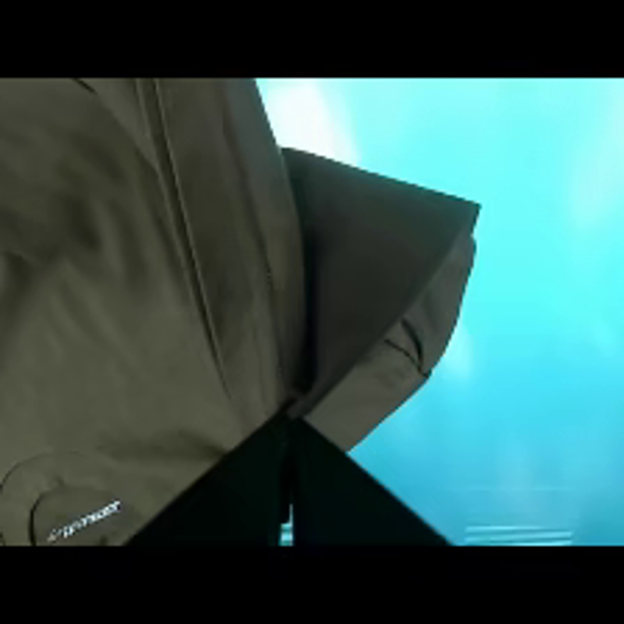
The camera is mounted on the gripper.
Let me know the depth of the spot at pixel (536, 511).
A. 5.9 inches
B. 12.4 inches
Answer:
B.
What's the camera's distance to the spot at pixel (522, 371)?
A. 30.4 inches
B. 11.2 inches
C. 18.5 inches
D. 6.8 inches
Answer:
B.
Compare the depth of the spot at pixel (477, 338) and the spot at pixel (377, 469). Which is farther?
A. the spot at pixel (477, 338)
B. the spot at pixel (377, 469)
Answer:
B.
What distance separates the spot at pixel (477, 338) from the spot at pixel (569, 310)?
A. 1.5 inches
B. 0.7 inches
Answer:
A.
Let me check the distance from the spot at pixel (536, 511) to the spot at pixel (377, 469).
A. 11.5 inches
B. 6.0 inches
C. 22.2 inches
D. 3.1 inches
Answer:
D.
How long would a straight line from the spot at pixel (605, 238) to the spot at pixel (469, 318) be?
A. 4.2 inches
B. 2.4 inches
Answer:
B.
